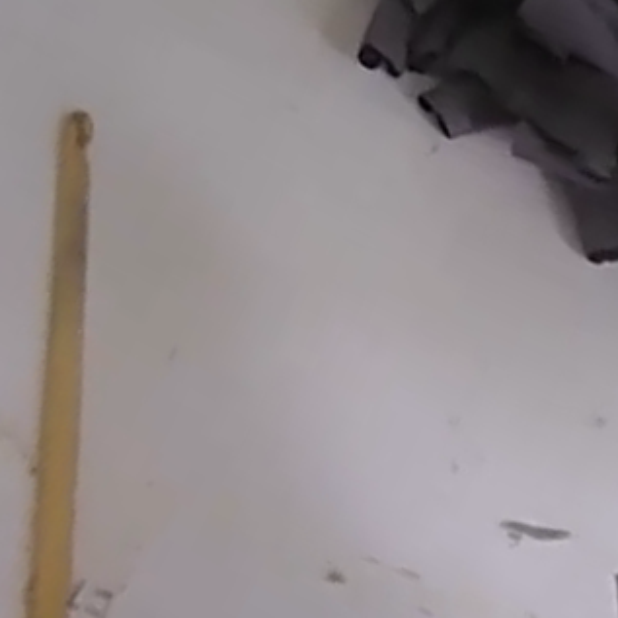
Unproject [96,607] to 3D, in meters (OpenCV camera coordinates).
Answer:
(-0.080, 0.112, 0.515)

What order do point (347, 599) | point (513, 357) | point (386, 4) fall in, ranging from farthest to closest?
point (386, 4) → point (513, 357) → point (347, 599)

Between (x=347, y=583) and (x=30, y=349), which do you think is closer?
(x=347, y=583)

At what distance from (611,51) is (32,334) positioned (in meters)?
0.285

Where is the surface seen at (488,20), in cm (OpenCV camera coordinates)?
(8.8, -14.1, 64.3)

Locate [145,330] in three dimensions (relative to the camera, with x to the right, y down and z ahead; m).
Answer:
(-0.071, 0.009, 0.576)

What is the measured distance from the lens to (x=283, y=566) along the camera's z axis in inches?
20.64

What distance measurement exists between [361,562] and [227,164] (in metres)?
0.205

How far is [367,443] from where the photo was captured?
21.72 inches

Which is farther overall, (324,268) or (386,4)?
(386,4)

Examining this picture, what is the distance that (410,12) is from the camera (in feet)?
2.199

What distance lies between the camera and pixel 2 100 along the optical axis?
66.2 cm

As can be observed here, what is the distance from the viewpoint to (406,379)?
22.37 inches

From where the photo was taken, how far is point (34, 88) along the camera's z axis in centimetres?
66.8

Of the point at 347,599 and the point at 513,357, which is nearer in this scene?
the point at 347,599

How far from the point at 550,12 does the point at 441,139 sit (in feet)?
0.296

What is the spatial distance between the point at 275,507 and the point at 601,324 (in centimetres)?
16.2

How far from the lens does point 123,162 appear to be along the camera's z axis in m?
0.635

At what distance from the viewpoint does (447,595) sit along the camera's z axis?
1.703ft

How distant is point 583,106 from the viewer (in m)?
0.572

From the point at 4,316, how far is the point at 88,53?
6.48 inches

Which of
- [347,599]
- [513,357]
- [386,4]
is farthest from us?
[386,4]

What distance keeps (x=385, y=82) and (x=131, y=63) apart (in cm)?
13.3
